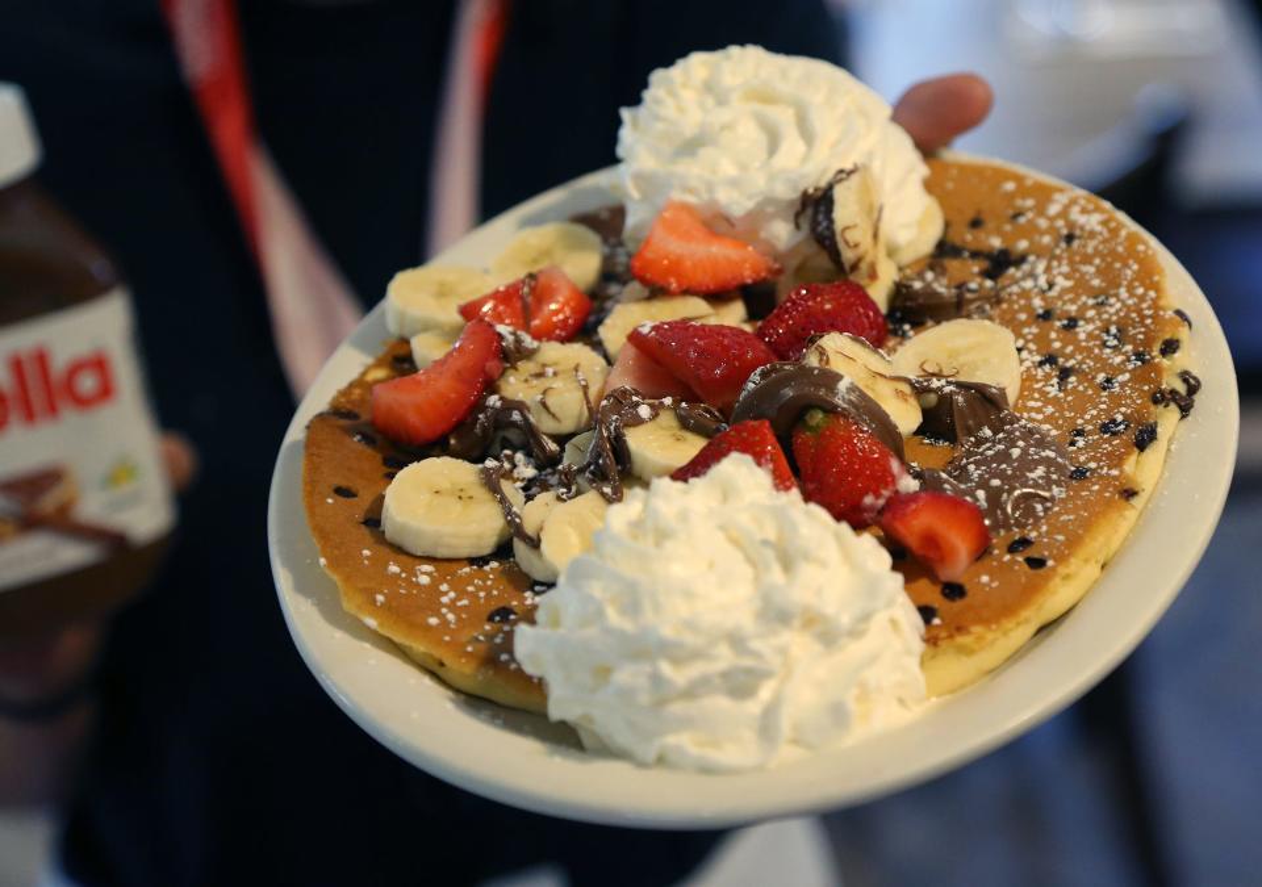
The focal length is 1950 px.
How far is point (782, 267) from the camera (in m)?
0.582
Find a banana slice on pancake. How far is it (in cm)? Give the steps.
Position in the image: (444, 510)
Opposite edges: (383, 503), (519, 506)
Size in the image = √((519 − 383)² + (506 − 503)²) = 136 px
Physical size ≈ 3.6 cm
Depth = focal length × physical size ÷ size in the image = 1950 × 3.6 ÷ 136 = 51.6 cm
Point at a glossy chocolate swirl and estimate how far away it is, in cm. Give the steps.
Position in the image: (807, 393)
Opposite edges: (744, 386), (897, 426)
Size in the image = √((897 − 744)² + (426 − 386)²) = 158 px
Physical size ≈ 4.0 cm
Depth = focal length × physical size ÷ size in the image = 1950 × 4.0 ÷ 158 = 49.4 cm
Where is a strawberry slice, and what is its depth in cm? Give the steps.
Position in the image: (696, 255)
Opposite edges: (640, 245), (778, 272)
Size in the image = √((778 − 640)² + (272 − 245)²) = 141 px
Physical size ≈ 4.1 cm
Depth = focal length × physical size ÷ size in the image = 1950 × 4.1 ÷ 141 = 56.7 cm
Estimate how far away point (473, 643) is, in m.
0.487
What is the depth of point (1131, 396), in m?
0.523
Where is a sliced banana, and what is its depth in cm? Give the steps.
Position in the image: (863, 234)
Opposite edges: (848, 175), (881, 309)
Size in the image = √((881 − 848)² + (309 − 175)²) = 138 px
Physical size ≈ 4.0 cm
Depth = focal length × physical size ÷ size in the image = 1950 × 4.0 ÷ 138 = 56.5 cm
